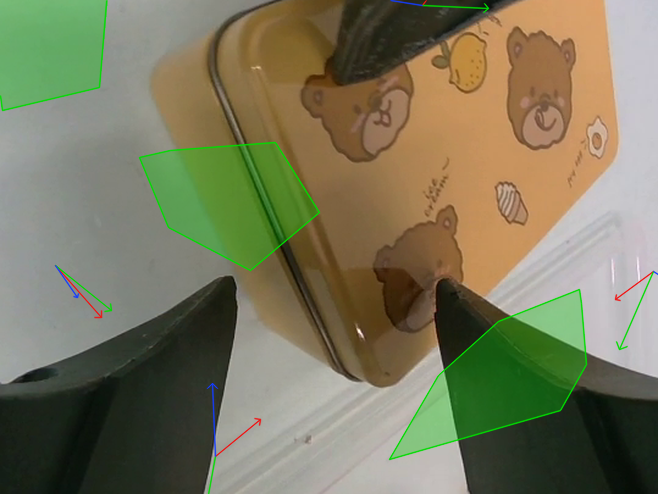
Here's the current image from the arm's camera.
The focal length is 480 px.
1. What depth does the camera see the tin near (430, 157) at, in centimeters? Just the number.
15.7
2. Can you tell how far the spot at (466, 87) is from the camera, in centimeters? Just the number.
16.4
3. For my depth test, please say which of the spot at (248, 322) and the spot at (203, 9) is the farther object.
spot at (248, 322)
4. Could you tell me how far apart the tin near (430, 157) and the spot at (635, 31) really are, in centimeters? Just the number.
28.9
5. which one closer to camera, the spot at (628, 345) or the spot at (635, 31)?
spot at (635, 31)
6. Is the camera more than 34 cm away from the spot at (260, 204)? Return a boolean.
false
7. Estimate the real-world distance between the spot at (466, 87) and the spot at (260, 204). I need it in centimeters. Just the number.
8.5
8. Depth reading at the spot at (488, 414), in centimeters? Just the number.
9.6
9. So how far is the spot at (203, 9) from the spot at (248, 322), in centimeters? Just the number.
11.9
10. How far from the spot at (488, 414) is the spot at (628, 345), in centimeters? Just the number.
38.0
